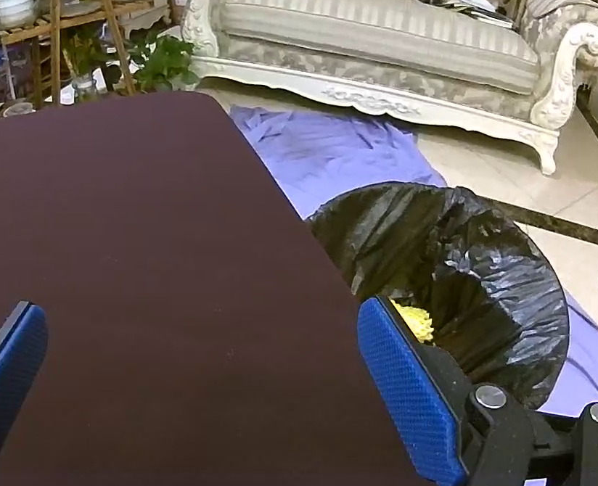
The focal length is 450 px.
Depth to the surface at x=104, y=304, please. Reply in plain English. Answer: Looks like 9.1 inches.
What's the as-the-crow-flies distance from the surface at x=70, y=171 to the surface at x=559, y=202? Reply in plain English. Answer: I'd say 66.5 inches.
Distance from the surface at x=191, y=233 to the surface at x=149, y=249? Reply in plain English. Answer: It's about 1.2 inches.
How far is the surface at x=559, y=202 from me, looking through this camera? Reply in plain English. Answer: About 59.2 inches from the camera.
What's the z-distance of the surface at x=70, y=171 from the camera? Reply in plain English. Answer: Estimated at 12.6 inches.
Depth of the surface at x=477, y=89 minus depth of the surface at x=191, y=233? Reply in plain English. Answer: It's 49.0 inches deeper.
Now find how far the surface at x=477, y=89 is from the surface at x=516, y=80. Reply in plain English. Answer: I get 6.4 inches.
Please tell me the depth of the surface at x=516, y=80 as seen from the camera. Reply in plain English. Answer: 56.2 inches, roughly.
